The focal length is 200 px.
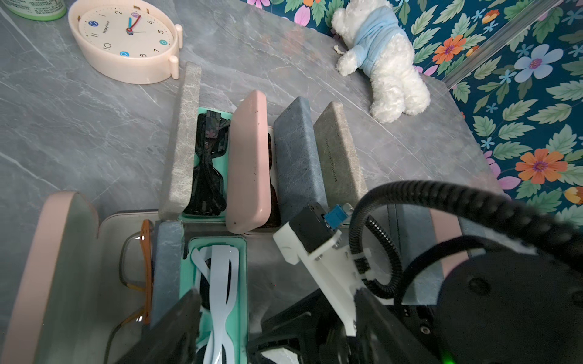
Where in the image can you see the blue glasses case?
(242, 277)

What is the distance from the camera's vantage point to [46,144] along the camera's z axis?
0.222 metres

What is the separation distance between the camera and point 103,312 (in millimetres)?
186

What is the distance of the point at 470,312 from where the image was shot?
78 millimetres

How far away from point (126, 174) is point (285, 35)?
43.8cm

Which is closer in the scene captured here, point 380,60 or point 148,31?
point 148,31

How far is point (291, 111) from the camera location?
11.38 inches

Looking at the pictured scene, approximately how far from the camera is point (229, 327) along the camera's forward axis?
20.5 centimetres

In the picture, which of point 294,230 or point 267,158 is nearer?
point 294,230

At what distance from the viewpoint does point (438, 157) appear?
501 millimetres

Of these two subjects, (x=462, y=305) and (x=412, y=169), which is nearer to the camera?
(x=462, y=305)

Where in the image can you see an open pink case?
(53, 268)

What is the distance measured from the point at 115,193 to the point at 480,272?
0.303 meters

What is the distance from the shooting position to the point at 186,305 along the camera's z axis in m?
0.077

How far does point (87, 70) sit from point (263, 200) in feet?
0.979

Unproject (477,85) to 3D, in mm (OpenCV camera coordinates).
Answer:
(635, -295, 664)

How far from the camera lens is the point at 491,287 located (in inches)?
3.07

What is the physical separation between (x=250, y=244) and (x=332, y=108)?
0.213 m

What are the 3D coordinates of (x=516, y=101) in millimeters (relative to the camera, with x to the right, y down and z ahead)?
(673, -220, 585)
